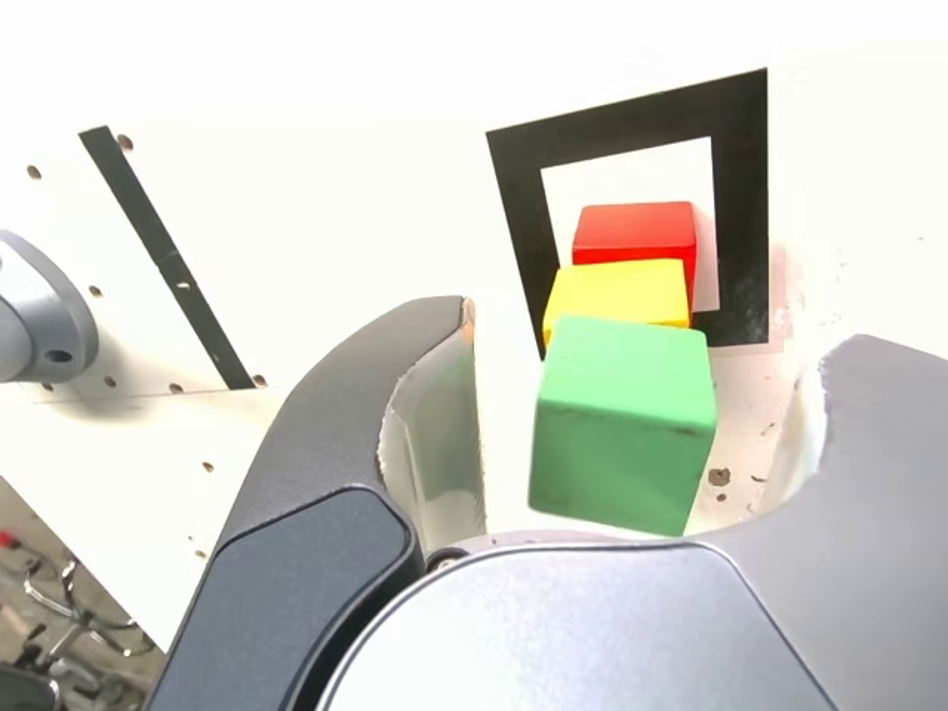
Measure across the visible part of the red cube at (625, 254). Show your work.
Real span ≈ 3.9 cm
Opposite edges: (573, 254), (695, 254)
Span in pixels = 695 − 573 = 122 px
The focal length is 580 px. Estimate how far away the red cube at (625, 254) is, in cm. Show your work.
Distance from the camera = focal length × real span / span in pixels = 580 × 3.9 / 122 = 18.5 cm
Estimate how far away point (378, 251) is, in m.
0.262
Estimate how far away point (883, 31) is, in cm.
17.4
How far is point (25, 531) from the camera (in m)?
2.154
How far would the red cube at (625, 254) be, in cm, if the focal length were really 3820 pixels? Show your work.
Distance from the camera = focal length × real span / span in pixels = 3820 × 3.9 / 122 = 122.1 cm
